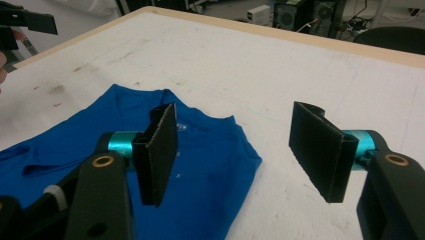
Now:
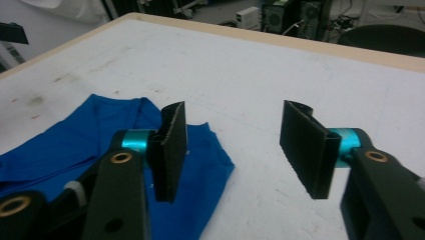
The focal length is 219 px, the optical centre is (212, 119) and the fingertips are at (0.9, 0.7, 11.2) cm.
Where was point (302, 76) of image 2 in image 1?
[325, 74]
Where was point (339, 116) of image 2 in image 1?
[365, 115]
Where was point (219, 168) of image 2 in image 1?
[247, 160]
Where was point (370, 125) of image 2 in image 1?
[399, 125]
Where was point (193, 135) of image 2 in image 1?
[219, 128]
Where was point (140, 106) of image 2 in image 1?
[163, 97]
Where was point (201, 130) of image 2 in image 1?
[227, 123]
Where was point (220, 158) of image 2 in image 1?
[246, 151]
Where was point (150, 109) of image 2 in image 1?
[173, 101]
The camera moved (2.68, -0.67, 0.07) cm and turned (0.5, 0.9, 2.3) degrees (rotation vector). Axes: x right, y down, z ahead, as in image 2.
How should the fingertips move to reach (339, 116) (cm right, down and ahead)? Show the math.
Same point in image 1: (365, 115)
Lens distortion: small
Corrected for the turn = (365, 115) rotated by (-0.5, -0.9, -2.3) degrees = (360, 111)
Disparity in x = 360 − 339 = 21 px
Pixels from centre = 360 − 212 = 148 px
Depth = (focal length × move right − pixels from centre × move ahead) / disparity = (219 × 2.68 − 148 × 0.07) / 21 = (586.92 − 10.36) / 21 = 576.56 / 21 = 27.5 cm
Right of the camera ≈ 16.1 cm
Down from the camera ≈ -0.4 cm
Offset = (right, down, depth) − fingertips = (16.1, -0.4, 27.5) − (0.9, 0.7, 11.2) = (15.2, -1.1, 16.3) cm
Between the fingers? no
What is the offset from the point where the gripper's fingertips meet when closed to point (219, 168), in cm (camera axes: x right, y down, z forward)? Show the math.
Same point in image 1: (247, 160)
Lens distortion: small
Corrected for the turn = (247, 160) rotated by (-0.5, -0.9, -2.3) degrees = (245, 161)
Disparity in x = 245 − 219 = 26 px
Pixels from centre = 245 − 212 = 33 px
Depth = (focal length × move right − pixels from centre × move ahead) / disparity = (219 × 2.68 − 33 × 0.07) / 26 = (586.92 − 2.31) / 26 = 584.61 / 26 = 22.5 cm
Right of the camera = (x − centre x) × depth / focal length = (219 − 212) × 22.5 / 219 = 0.7 cm
Down from the camera = (y − centre y) × depth / focal length = (168 − 119) × 22.5 / 219 = 5.0 cm
Offset = (right, down, depth) − fingertips = (0.7, 5.0, 22.5) − (0.9, 0.7, 11.2) = (-0.2, 4.3, 11.3) cm
Between the fingers? no
